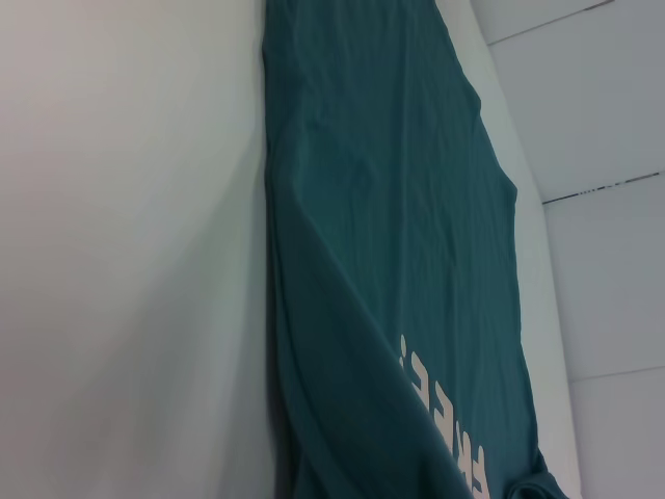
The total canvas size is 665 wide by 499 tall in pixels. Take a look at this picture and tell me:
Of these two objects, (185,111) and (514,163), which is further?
(514,163)

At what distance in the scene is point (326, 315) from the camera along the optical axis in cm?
24.7

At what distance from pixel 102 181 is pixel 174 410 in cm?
7.0

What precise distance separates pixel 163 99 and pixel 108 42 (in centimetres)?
2.6

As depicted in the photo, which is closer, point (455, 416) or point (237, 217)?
point (237, 217)

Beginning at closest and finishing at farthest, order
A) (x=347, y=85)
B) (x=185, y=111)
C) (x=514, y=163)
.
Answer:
(x=185, y=111), (x=347, y=85), (x=514, y=163)

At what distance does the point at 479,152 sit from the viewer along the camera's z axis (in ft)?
2.373

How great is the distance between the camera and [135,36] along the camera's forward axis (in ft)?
0.692

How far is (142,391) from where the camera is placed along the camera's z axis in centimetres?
17.9

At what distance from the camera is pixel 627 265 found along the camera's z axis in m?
1.085

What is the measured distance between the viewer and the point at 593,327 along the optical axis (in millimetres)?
1053

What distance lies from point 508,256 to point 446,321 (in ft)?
1.041

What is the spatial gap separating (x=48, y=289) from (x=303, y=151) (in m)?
0.158

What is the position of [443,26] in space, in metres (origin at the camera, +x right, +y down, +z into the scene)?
(0.125, -0.243, 0.682)

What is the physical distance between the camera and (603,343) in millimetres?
1030

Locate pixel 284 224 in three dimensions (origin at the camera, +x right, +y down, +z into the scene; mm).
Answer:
(-17, -12, 259)

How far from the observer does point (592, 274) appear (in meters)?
1.106

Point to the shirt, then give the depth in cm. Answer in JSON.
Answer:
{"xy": [395, 208], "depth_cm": 41.4}
